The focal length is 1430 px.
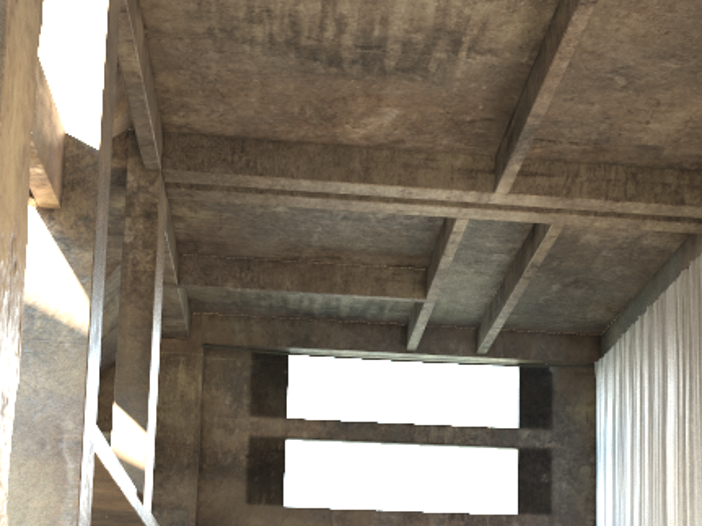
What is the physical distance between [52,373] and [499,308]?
15312 mm

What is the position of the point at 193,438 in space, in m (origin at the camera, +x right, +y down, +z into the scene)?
(-3.07, 3.43, 28.11)

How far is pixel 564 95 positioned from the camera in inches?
722

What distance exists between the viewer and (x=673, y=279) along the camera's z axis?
23896 mm

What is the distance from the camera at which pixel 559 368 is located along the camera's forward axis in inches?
1154

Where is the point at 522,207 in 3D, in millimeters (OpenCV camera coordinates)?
(2468, -793, 20871)

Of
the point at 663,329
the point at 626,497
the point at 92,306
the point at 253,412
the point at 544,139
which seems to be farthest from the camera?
the point at 253,412

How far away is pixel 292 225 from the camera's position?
77.3ft

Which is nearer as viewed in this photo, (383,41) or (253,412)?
(383,41)

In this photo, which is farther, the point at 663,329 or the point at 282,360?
the point at 282,360

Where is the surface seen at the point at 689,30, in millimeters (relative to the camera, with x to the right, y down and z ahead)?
(3841, -2621, 16498)

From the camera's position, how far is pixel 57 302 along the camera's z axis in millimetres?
11853

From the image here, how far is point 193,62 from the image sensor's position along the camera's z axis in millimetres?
18050

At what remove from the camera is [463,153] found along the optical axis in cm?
2032

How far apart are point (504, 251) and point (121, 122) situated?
24.5 ft

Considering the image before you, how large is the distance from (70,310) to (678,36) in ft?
27.0

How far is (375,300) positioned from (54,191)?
16028mm

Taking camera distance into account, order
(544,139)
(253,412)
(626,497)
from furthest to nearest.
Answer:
1. (253,412)
2. (626,497)
3. (544,139)

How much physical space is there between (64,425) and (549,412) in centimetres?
1863

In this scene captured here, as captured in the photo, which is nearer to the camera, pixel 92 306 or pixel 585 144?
pixel 92 306

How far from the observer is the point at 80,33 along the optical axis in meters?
12.5

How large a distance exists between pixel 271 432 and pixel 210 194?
8.88 metres

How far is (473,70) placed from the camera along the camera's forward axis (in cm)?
1781
